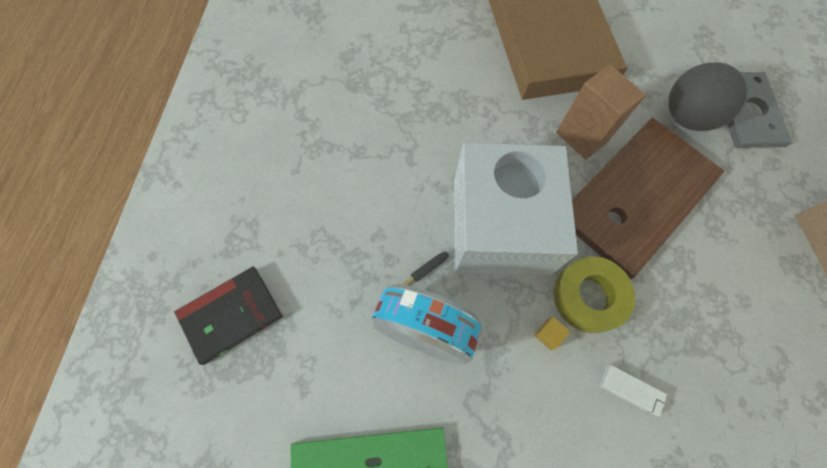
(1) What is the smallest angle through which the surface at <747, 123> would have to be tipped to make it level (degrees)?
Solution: 0
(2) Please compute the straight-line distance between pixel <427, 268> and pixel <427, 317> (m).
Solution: 0.095
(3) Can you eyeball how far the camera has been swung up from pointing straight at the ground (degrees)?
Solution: 20
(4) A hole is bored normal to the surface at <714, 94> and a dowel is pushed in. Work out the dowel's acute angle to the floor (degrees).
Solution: 51
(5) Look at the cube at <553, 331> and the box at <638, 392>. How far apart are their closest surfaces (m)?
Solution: 0.044
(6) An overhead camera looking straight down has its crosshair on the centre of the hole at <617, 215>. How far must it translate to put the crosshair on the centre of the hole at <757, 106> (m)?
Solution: 0.217
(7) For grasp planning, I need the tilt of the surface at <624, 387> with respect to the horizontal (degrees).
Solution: 0
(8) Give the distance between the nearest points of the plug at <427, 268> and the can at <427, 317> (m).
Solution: 0.014
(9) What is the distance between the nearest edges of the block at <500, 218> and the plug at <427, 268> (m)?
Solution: 0.006
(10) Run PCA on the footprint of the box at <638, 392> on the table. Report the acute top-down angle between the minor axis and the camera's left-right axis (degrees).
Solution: 66
